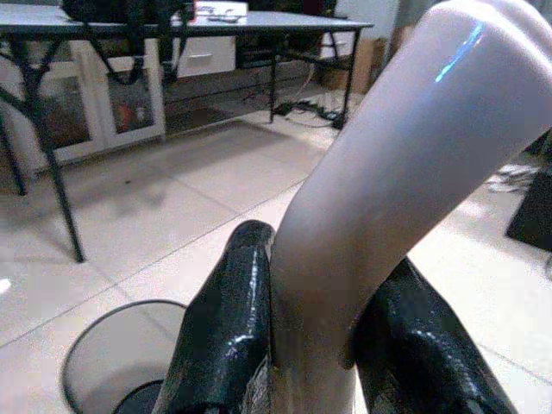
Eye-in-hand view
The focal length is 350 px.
What depth would a depth sensor at the camera report for the point at (59, 24) (mm)? Roughly is fine. Reply in plain English.
About 818 mm from the camera.
The point at (79, 289) is less than 2000 mm from camera, true? Answer yes or no.
yes
How far is the point at (471, 188) located from the point at (312, 308) (mm)? Roughly is fine. Reply in plain English.
About 36 mm.
Give me the range from the camera to the point at (64, 203). (in mm) Roughly is fine. Reply in plain English.
Roughly 980 mm.
Depth to the point at (471, 188), please. (in mm) Roughly is fine. Reply in plain English.
Close to 63 mm.
what is distance of the point at (31, 109) to the camera
(in mm) Roughly is fine. Reply in plain English.
Looks like 857 mm.
